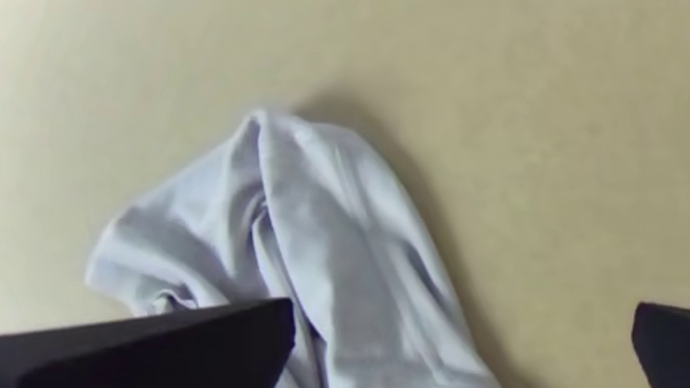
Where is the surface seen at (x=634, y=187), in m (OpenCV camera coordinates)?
(0.133, -0.002, 0.229)

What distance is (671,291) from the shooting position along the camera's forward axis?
214mm

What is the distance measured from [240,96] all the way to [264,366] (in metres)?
0.239

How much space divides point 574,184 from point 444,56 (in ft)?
0.311

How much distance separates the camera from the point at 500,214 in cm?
24.9

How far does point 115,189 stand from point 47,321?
108 mm

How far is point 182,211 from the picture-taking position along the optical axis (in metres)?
0.308

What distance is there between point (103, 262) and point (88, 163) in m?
0.070

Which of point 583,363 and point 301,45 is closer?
point 583,363

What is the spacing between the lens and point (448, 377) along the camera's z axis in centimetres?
23.8

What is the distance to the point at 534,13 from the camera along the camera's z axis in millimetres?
266

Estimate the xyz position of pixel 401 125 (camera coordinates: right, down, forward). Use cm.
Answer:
(2.8, -3.5, 27.6)

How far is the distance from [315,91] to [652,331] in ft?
0.773

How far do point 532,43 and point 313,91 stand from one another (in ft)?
0.393

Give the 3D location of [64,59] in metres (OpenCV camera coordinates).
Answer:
(-0.227, -0.100, 0.386)

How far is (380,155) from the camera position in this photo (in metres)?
0.268

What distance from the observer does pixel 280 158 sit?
0.909 feet

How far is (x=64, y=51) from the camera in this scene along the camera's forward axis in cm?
38.8

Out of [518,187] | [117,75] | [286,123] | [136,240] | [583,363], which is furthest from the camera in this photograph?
[117,75]

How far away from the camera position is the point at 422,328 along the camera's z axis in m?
0.247

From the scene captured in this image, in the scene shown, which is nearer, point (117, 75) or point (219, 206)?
point (219, 206)

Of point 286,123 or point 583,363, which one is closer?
point 583,363

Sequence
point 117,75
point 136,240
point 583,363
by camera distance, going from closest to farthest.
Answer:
point 583,363
point 136,240
point 117,75
